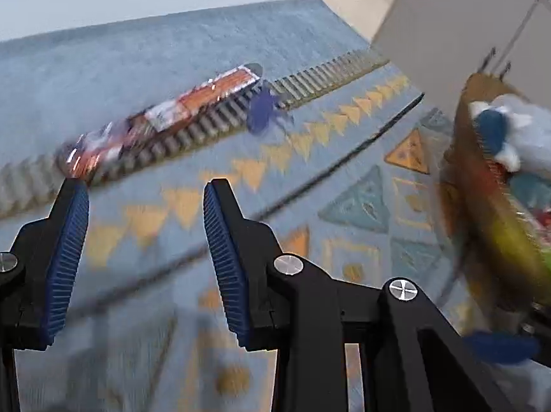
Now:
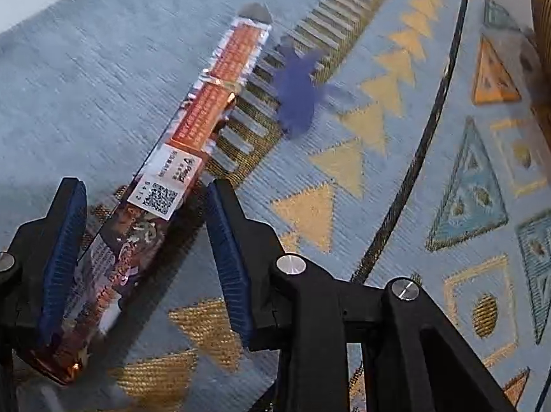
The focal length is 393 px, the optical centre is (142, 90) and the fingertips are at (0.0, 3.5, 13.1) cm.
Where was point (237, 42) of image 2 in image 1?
[235, 76]
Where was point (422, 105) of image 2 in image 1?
[344, 147]
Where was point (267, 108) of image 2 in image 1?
[241, 111]
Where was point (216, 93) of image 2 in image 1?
[210, 92]
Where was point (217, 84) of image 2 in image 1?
[212, 89]
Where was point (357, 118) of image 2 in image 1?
[295, 137]
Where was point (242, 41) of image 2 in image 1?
[238, 77]
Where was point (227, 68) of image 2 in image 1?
[222, 84]
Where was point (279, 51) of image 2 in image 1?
[260, 89]
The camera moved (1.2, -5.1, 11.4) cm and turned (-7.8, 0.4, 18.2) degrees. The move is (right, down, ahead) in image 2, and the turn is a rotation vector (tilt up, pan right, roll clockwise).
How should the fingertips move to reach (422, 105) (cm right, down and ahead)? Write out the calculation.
In image 1: (344, 147)
Lens distortion: too large to triangulate
Estimated depth ≈ 16.2 cm
Right of the camera ≈ 14.2 cm
Down from the camera ≈ 0.7 cm
From the fingertips = (right, down, depth) - fingertips = (14.2, 0.7, 16.2) - (0.0, 3.5, 13.1) = (14.2, -2.8, 3.1) cm
Between the fingers? no
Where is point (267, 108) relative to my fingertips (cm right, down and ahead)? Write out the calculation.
In image 1: (241, 111)
Lens distortion: small
Corrected for the turn = (241, 111) rotated by (7.8, -0.4, -18.2) degrees = (232, 27)
Disparity in y = 27 - 108 = -81 px
Pixels from centre = 27 - 90 = -63 px
Depth = (focal length × move down - pixels from centre × move ahead) / disparity = (393 × (-5.1) - (-63) × 11.4) / (-81) = (-2004.3 - (-718.2)) / (-81) = -1286.1 / (-81) = 15.9 cm
Right of the camera ≈ 5.2 cm
Down from the camera ≈ 0.7 cm
From the fingertips = (right, down, depth) - fingertips = (5.2, 0.7, 15.9) - (0.0, 3.5, 13.1) = (5.2, -2.8, 2.8) cm
Between the fingers? no
